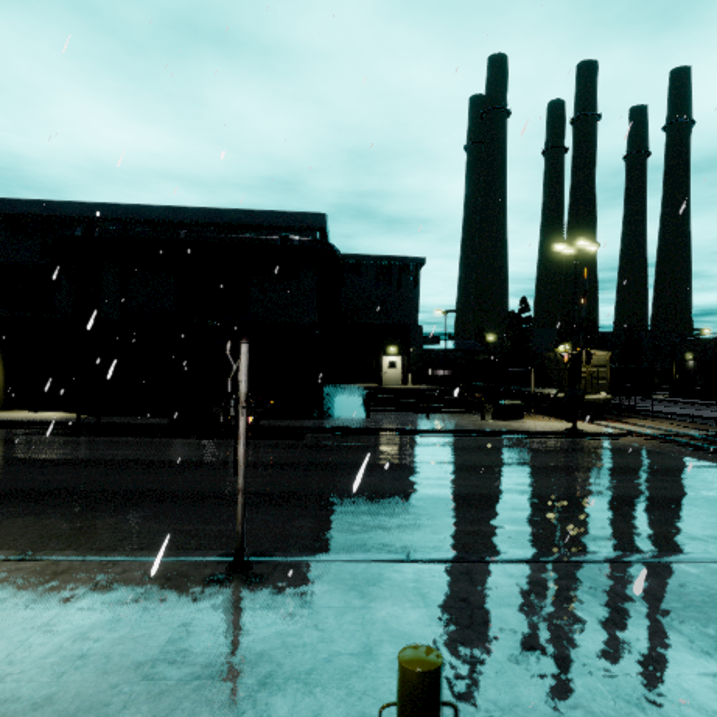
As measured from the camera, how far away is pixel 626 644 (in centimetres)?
453

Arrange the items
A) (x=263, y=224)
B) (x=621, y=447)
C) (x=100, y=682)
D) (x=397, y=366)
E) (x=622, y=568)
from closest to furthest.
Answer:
(x=100, y=682) → (x=622, y=568) → (x=621, y=447) → (x=263, y=224) → (x=397, y=366)

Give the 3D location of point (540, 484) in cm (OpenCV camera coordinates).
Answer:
(473, 328, 1258)

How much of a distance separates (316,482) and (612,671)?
8797 millimetres

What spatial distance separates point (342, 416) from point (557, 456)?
13279 millimetres

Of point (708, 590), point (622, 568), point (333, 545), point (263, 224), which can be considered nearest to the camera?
point (708, 590)

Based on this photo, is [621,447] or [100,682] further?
[621,447]

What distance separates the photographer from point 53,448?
54.3 ft

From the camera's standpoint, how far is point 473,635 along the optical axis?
4.67 m

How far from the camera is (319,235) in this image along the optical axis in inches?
1094

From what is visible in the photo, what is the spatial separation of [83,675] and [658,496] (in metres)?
12.0

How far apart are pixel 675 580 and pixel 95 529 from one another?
880 cm

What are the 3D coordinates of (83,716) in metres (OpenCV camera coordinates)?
(-1.97, 2.58, 3.53)

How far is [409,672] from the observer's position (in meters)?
2.18

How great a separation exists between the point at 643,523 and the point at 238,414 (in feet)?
26.2

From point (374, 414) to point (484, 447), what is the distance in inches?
457

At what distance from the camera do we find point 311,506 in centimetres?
1015

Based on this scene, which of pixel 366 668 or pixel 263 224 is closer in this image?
pixel 366 668

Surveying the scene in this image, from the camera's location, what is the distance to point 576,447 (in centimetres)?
1948

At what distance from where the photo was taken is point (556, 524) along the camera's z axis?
9.13m

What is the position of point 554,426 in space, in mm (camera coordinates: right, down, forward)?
(9906, 3499, 24595)

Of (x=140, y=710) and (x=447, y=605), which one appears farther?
(x=447, y=605)

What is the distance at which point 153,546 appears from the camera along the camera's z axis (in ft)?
25.2
